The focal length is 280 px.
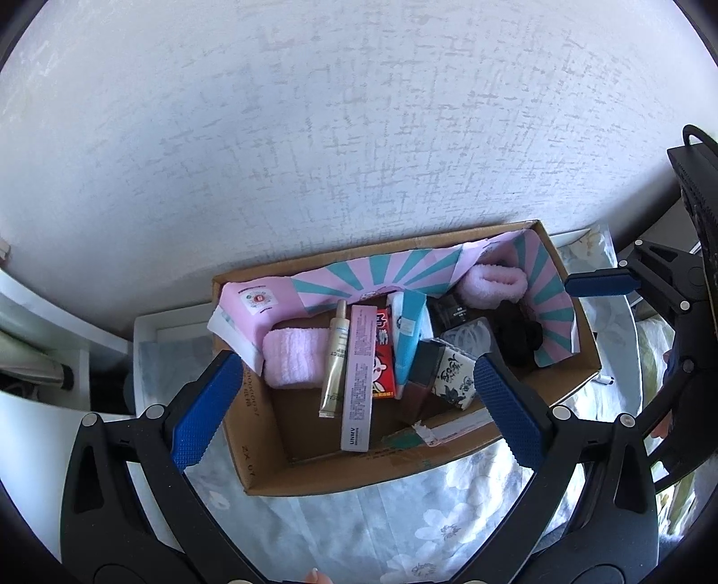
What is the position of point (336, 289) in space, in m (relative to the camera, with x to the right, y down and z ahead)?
(-0.018, -0.001, 0.239)

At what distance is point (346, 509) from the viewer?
225 mm

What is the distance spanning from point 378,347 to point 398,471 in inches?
4.51

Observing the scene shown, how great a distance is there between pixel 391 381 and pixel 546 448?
7.46 inches

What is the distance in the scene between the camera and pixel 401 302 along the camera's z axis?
25.7cm

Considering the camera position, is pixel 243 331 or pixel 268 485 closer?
pixel 268 485

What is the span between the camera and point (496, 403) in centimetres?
8.7

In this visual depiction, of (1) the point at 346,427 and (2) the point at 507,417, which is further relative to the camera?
(1) the point at 346,427

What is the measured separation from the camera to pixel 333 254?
204 millimetres

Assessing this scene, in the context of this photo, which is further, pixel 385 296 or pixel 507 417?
pixel 385 296

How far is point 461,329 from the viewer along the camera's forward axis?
0.267m

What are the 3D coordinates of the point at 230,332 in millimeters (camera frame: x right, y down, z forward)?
(-99, 33, 198)

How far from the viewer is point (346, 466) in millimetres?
193

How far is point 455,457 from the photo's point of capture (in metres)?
0.158

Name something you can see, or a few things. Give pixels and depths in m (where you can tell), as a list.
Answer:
- gold tube [334, 360]
- pink carton [358, 378]
- red packet [384, 360]: 0.246 m
- cardboard box [341, 467]: 0.192 m
- blue tube [409, 333]: 0.244 m

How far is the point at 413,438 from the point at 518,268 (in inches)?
8.07

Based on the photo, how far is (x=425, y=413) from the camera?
252 millimetres

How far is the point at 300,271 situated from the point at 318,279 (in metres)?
0.017
